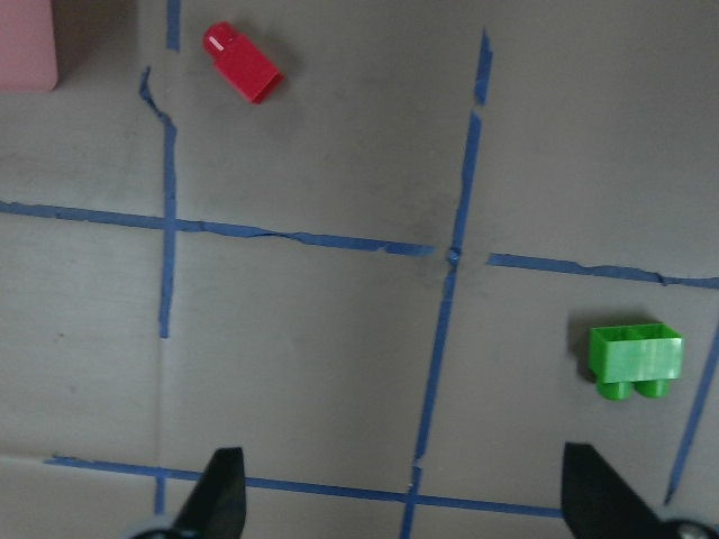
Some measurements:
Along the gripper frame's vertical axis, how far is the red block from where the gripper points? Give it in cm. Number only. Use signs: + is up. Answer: 18
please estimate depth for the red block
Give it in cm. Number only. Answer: 37
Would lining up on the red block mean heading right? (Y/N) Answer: N
